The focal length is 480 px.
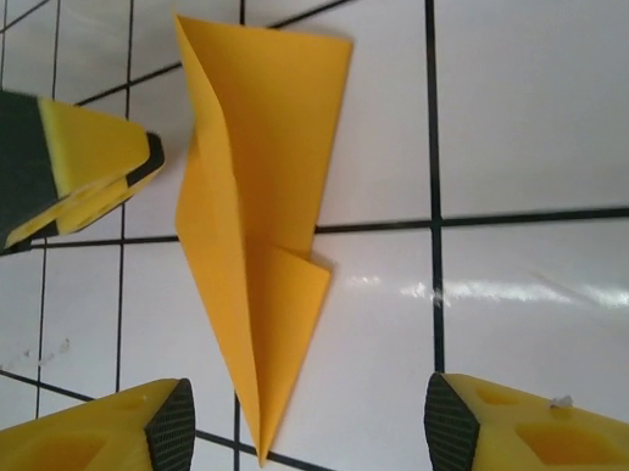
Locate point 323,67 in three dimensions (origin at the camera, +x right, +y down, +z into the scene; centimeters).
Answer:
(0.4, -7.4, 20.9)

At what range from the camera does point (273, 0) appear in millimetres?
232

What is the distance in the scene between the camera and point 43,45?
1.225 feet

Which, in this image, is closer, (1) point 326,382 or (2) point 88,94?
(1) point 326,382

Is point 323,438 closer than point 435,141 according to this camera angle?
No

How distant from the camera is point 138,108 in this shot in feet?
0.96

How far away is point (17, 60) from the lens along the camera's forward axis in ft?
1.31

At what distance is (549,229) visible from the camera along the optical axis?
0.514 feet

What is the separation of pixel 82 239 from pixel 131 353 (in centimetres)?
9.2

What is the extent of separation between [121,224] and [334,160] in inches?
6.22

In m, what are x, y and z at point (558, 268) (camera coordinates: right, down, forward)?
(0.077, 0.010, 0.155)

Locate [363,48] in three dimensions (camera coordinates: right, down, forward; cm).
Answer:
(2.1, -7.9, 20.1)

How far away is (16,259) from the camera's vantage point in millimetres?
376

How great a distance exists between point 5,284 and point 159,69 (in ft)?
0.78

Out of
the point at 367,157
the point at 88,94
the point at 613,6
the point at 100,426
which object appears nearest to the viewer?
the point at 100,426

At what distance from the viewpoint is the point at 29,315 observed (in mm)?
358

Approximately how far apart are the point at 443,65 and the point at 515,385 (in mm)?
116

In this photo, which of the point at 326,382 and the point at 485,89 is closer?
the point at 485,89

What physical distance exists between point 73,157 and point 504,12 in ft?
0.52

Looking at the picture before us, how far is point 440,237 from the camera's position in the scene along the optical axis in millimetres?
177

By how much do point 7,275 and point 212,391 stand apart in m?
0.25

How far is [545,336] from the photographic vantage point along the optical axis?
0.16 meters

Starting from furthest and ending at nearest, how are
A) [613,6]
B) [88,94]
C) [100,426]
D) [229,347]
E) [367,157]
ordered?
[88,94] → [229,347] → [367,157] → [613,6] → [100,426]
